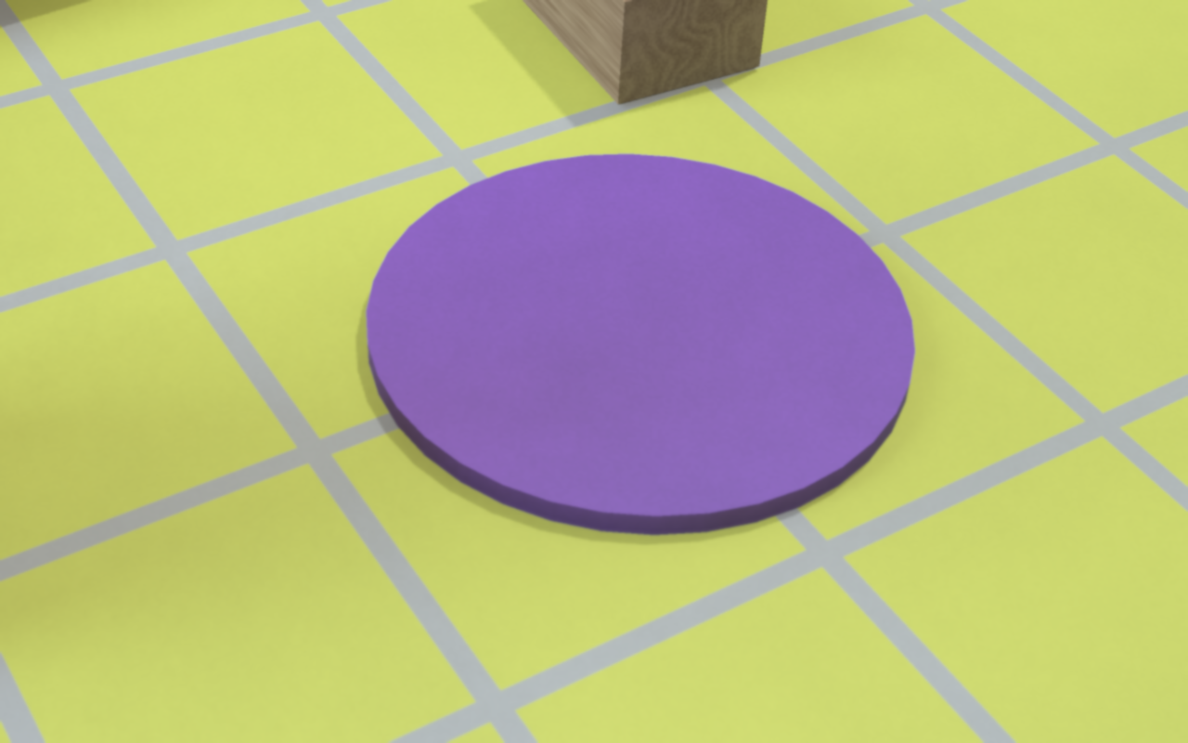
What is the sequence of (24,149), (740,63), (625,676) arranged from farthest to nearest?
(740,63), (24,149), (625,676)

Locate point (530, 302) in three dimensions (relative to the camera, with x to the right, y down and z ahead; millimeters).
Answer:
(-10, -11, 294)

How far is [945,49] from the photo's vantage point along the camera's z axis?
0.361 meters

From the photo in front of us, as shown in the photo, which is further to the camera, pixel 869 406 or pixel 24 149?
pixel 24 149

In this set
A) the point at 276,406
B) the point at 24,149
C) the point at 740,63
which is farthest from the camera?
the point at 740,63

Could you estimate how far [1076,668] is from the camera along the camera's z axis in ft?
0.821

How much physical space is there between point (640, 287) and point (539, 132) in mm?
50

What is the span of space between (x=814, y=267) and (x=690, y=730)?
0.303ft

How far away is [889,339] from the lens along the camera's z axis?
0.292 metres

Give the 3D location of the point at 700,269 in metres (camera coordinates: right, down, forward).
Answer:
(0.017, -0.016, 0.302)

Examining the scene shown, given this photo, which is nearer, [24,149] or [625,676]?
[625,676]

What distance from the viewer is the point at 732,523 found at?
0.871 ft

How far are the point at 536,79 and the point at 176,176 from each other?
0.070 metres

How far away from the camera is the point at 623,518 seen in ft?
0.861

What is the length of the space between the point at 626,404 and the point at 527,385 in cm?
1.5

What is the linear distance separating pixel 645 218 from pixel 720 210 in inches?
0.51

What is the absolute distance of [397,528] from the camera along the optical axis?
263 mm

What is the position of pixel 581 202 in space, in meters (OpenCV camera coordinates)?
(-0.002, -0.028, 0.314)

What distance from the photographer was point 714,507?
26.3cm

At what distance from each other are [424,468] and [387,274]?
40mm

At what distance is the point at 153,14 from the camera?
0.358 meters

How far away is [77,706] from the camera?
23.8cm
